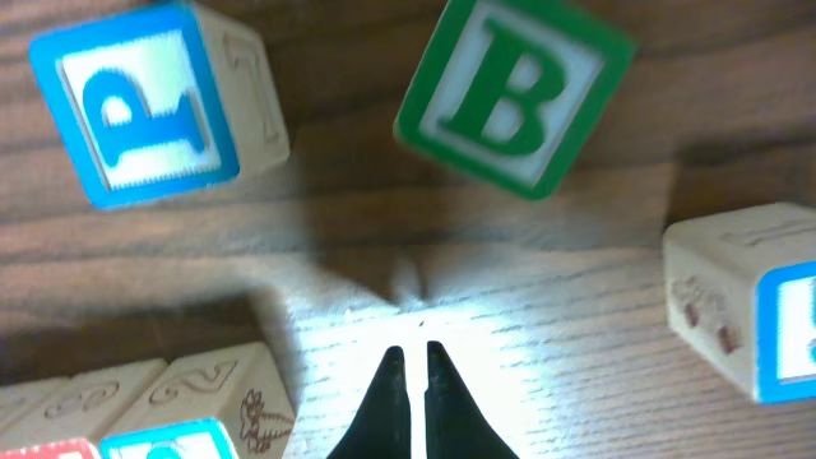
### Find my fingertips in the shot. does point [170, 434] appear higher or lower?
In the shot, point [170, 434] appears lower than the fingertips.

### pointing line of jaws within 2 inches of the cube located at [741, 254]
no

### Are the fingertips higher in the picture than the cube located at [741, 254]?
No.

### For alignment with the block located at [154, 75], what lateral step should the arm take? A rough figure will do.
For the block located at [154, 75]: 4 centimeters left.

